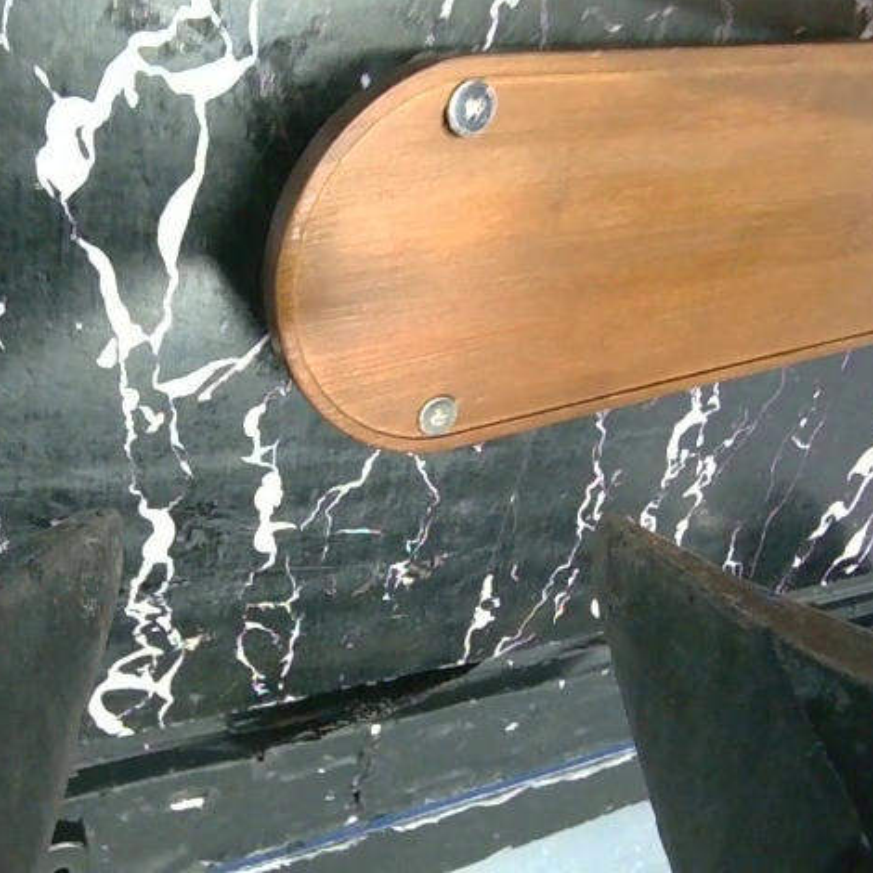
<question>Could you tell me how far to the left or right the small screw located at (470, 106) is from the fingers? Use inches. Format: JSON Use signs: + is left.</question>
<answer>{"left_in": -1.0}</answer>
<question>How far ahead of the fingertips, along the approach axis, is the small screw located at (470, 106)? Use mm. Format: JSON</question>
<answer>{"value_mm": 87}</answer>
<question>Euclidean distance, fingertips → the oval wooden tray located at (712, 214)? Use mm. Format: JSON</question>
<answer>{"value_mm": 150}</answer>
